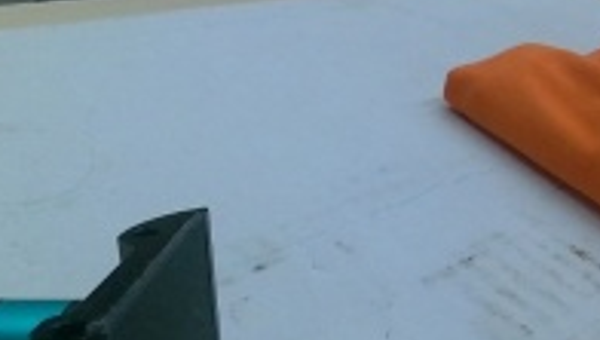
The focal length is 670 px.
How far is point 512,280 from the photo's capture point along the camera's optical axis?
0.23 m

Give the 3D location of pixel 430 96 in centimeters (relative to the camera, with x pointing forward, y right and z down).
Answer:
(34.7, 6.9, -3.8)

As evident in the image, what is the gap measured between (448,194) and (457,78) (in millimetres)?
74

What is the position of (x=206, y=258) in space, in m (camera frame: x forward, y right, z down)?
(0.109, -0.015, 0.015)

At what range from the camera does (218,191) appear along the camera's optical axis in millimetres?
258

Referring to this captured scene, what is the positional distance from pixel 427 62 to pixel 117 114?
17.7cm

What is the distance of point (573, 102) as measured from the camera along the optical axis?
28.9 centimetres

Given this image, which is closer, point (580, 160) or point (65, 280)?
point (65, 280)

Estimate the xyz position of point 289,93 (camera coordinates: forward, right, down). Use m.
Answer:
(0.333, -0.004, -0.036)

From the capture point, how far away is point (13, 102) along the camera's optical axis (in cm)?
29.8

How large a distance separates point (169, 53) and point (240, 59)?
0.114 feet

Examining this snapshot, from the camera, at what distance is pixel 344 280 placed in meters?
0.22

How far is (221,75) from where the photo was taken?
341 millimetres

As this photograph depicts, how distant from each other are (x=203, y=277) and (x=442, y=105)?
0.26 m

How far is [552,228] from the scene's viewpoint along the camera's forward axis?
0.26 metres

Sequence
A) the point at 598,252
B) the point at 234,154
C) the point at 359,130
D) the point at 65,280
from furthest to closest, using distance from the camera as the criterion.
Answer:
the point at 359,130, the point at 234,154, the point at 598,252, the point at 65,280

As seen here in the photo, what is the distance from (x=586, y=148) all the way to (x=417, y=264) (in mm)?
97

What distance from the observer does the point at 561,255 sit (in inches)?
9.64

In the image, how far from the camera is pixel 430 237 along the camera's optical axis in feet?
0.81

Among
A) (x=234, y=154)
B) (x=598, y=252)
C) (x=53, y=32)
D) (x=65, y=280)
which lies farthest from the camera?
(x=53, y=32)

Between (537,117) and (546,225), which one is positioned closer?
(546,225)

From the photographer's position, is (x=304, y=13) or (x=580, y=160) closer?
(x=580, y=160)

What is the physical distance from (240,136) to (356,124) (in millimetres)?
56
